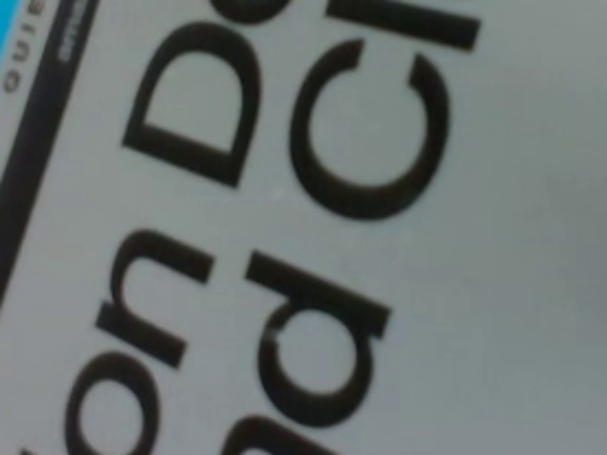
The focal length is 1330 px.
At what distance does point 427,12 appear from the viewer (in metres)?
0.127

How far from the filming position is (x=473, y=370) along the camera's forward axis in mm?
120

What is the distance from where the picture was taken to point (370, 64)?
0.131 meters

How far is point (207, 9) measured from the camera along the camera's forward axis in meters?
0.146

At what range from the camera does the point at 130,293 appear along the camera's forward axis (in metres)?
0.149

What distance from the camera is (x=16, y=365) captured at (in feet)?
0.528

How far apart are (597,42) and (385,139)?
0.024 meters

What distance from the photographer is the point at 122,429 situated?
0.487 feet

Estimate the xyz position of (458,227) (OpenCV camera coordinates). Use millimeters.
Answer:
(14, 0, 123)

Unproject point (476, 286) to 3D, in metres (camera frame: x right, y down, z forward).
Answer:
(0.016, 0.005, 0.121)

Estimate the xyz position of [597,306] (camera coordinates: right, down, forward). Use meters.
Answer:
(0.025, 0.007, 0.113)

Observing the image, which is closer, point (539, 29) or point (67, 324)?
point (539, 29)

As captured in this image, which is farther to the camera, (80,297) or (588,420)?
(80,297)

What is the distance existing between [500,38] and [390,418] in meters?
0.037

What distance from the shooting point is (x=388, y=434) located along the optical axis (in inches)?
4.96

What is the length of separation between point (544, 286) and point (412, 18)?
3.0 cm

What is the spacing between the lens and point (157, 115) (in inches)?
5.88

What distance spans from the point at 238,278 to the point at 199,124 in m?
0.018

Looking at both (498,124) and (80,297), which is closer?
(498,124)
